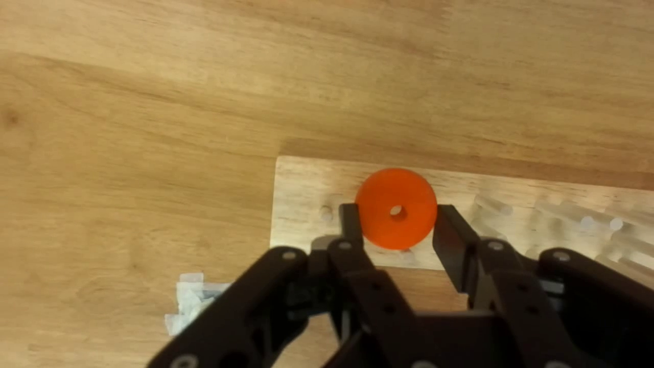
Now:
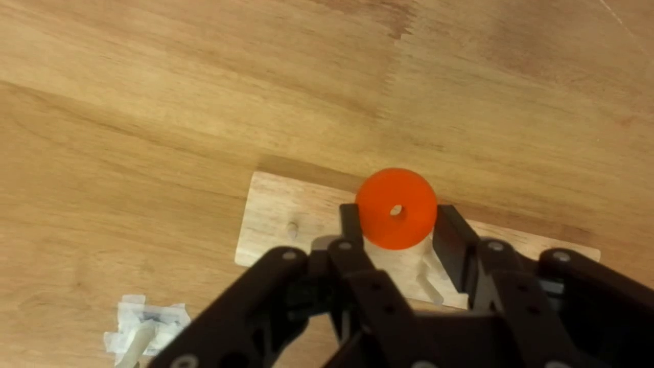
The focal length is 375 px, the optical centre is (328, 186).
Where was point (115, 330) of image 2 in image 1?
[176, 311]
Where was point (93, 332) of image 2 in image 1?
[154, 315]
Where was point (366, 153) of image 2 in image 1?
[425, 99]
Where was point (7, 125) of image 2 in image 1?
[47, 103]
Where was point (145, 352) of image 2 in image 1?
hidden
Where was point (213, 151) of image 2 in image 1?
[261, 111]
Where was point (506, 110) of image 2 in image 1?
[577, 36]
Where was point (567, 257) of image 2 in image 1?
on the gripper
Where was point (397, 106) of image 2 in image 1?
[456, 43]
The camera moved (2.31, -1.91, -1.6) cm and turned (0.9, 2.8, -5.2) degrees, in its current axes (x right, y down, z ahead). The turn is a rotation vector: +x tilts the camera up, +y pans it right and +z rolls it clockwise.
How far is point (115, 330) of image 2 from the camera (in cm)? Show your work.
Same point in image 1: (176, 311)
Lens distortion: small
Corrected for the turn = (176, 311) rotated by (-0.9, -2.8, 5.2) degrees = (142, 305)
Parallax in x = 142 - 115 = 27 px
Pixels from centre = 142 - 328 = -186 px
Depth = (focal length * move right - pixels from centre * move ahead) / parallax = (375 * 2.31 - (-186) * (-1.6)) / 27 = (866.25 - 297.6) / 27 = 568.65 / 27 = 21.1 cm
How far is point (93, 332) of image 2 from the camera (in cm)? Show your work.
Same point in image 1: (154, 315)
Lens distortion: small
Corrected for the turn = (154, 315) rotated by (-0.9, -2.8, 5.2) degrees = (118, 307)
Parallax in x = 118 - 93 = 25 px
Pixels from centre = 118 - 328 = -210 px
Depth = (focal length * move right - pixels from centre * move ahead) / parallax = (375 * 2.31 - (-210) * (-1.6)) / 25 = (866.25 - 336) / 25 = 530.25 / 25 = 21.2 cm
